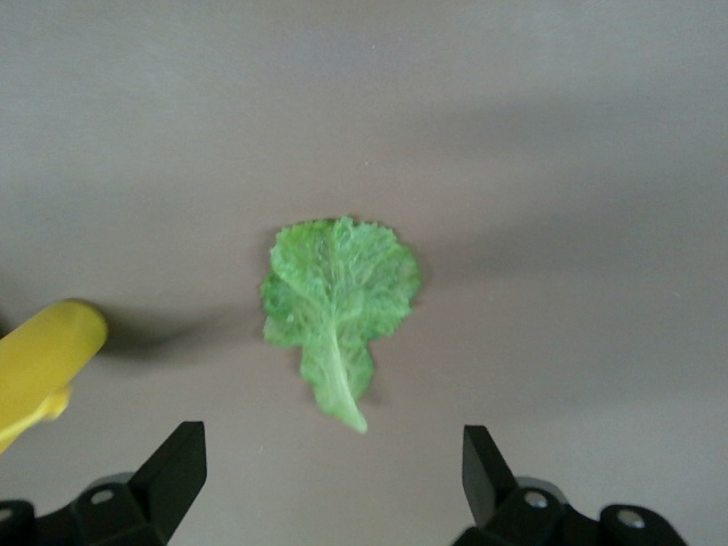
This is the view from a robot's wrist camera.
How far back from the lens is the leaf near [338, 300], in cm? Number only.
32.3
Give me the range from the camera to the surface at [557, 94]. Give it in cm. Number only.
29.2
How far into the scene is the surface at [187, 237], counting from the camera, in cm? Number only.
31.6
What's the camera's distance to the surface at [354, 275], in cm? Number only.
32.0
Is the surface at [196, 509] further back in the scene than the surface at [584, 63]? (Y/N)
Y
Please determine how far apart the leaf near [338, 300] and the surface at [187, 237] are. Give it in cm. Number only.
11.8
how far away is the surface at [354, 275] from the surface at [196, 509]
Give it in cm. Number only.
29.2
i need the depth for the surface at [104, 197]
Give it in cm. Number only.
30.1
